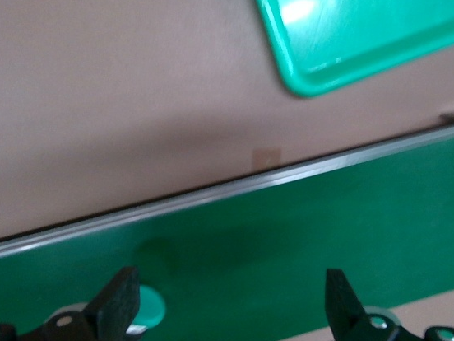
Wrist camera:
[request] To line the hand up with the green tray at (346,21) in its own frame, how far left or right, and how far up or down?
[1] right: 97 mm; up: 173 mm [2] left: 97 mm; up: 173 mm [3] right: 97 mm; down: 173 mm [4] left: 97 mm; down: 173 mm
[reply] 1
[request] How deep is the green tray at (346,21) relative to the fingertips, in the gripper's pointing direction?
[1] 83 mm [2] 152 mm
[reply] 2
